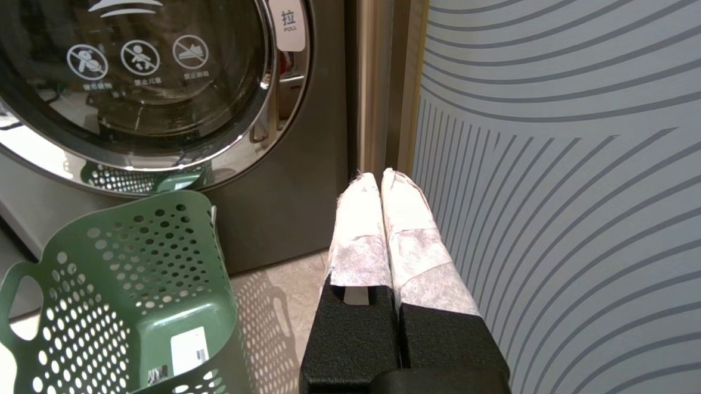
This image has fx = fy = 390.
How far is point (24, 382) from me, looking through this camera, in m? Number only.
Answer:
0.485
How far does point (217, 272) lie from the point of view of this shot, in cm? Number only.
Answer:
85.0
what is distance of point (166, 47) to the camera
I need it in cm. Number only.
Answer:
59.3
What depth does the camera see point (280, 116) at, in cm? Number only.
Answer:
71.5
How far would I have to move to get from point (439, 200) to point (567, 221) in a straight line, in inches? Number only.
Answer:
6.2
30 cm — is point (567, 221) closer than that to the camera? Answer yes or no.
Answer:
Yes.
